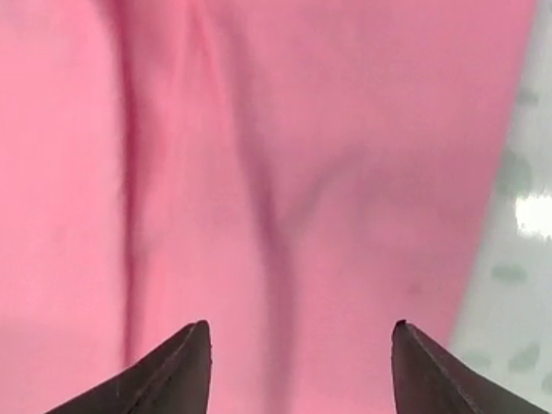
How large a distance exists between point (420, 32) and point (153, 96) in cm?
9.1

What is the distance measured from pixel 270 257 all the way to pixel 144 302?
5.9cm

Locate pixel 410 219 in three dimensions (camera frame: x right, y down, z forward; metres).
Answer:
(0.045, 0.004, 0.200)

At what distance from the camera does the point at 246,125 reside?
20.6 cm

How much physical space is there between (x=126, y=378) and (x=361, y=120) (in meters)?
0.122

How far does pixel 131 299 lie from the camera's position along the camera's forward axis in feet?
0.791

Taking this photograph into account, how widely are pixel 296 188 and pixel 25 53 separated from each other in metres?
0.107

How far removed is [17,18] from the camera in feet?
0.709

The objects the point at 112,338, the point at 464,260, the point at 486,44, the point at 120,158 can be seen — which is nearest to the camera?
the point at 486,44

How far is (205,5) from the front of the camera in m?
0.197

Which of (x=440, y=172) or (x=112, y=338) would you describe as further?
(x=112, y=338)

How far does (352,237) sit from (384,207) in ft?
0.052

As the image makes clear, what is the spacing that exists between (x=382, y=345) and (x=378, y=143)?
0.248 feet

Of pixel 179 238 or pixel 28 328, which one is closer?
pixel 179 238

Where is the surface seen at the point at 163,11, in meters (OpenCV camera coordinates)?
(-0.036, -0.063, 0.201)

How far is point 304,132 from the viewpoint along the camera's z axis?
0.201 metres

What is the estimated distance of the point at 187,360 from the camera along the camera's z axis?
0.116m

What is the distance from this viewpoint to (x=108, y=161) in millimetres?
224

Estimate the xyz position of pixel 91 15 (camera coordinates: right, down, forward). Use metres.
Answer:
(-0.061, -0.063, 0.208)

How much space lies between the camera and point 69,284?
0.247m

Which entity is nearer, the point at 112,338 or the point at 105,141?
the point at 105,141

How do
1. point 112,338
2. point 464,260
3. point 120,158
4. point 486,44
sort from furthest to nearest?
1. point 112,338
2. point 120,158
3. point 464,260
4. point 486,44

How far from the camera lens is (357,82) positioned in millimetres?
192
